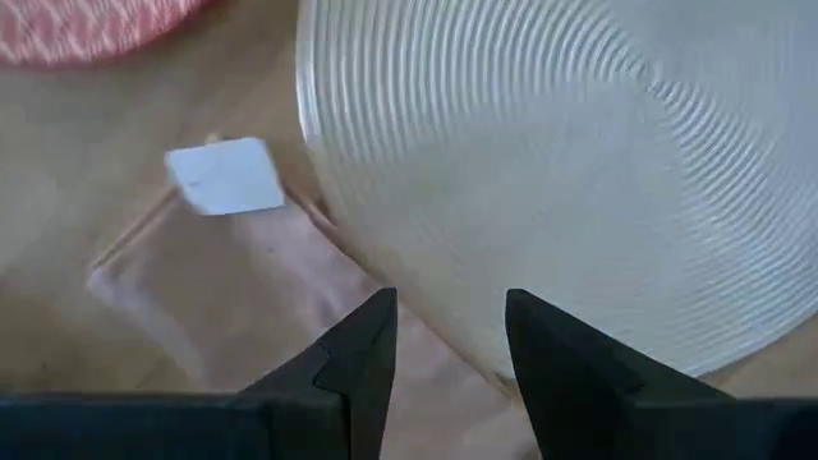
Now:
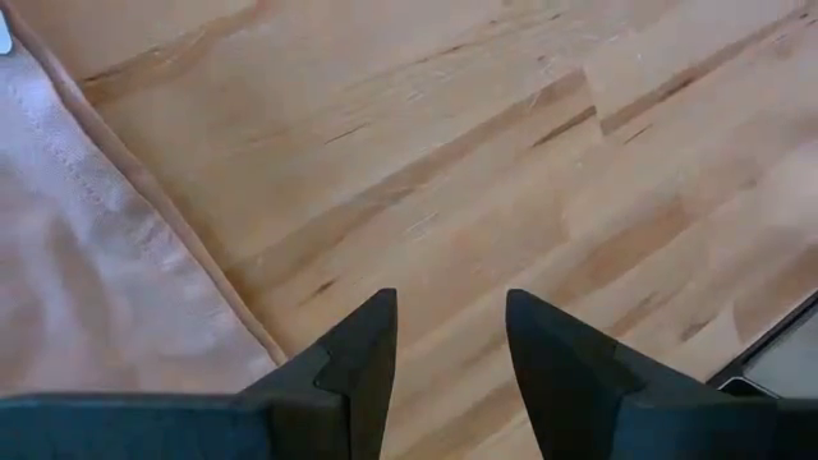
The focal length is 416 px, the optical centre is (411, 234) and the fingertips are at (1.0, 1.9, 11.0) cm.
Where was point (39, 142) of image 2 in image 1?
[307, 255]
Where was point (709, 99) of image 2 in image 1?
out of view
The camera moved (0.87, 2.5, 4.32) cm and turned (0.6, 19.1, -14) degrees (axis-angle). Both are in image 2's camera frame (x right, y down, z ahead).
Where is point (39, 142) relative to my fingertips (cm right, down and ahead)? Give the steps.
Match in image 1: (307, 255)
Lens distortion: small
Without the rotation = (307, 255) rotated by (-0.6, -19.1, 14) degrees = (138, 214)
Shift in x = 138 - 39 = 99 px
Pixels from centre = 138 - 411 = -273 px
Depth = (focal length × move right - pixels from centre × move ahead) / shift = (416 × 0.87 - (-273) × 4.32) / 99 = (361.92 - (-1179.36)) / 99 = 1541.28 / 99 = 15.6 cm
Right of the camera ≈ -14.2 cm
Down from the camera ≈ -3.5 cm
Offset = (right, down, depth) - fingertips = (-14.2, -3.5, 15.6) - (1.0, 1.9, 11.0) = (-15.2, -5.4, 4.6) cm
Is that point where the fingertips would close? no
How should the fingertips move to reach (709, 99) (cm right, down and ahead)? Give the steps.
Match in image 1: out of view, so can't triangulate
Depth ≈ 25.9 cm
Right of the camera ≈ 18.9 cm
Down from the camera ≈ -8.5 cm
Offset = (right, down, depth) - fingertips = (18.9, -8.5, 25.9) - (1.0, 1.9, 11.0) = (17.9, -10.4, 14.9) cm
Is that point where the fingertips would close? no
